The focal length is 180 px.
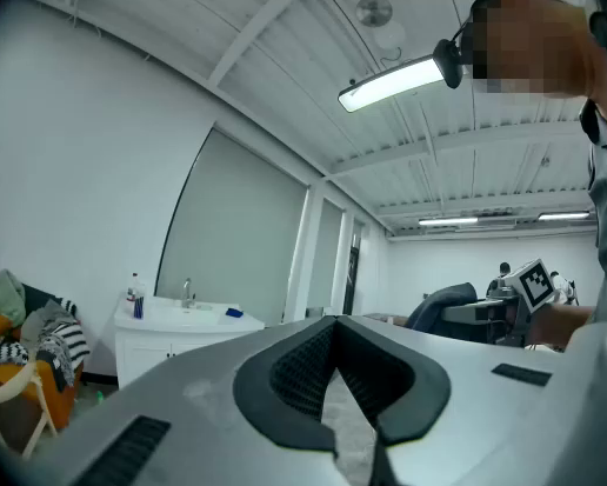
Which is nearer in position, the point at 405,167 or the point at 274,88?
the point at 274,88

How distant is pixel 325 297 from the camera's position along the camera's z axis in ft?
9.813

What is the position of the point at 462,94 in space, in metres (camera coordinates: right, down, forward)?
(1.367, -1.322, 0.877)

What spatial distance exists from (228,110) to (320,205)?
69.00 inches

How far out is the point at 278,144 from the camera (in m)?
2.047

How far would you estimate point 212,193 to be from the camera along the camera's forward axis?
67.70 inches

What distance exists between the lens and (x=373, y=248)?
3908 mm

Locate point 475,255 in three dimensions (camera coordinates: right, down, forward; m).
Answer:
(3.870, 0.369, 2.932)

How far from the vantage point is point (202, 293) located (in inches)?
65.52

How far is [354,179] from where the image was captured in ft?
9.169

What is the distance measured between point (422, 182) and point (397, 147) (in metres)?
1.006

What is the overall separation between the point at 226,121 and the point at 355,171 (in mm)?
1716

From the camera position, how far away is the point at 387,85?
0.875m

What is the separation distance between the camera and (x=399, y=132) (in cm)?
160.8

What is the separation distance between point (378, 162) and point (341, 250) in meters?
1.722

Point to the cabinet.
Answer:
[174,337]

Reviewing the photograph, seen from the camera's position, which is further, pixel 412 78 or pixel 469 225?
pixel 469 225
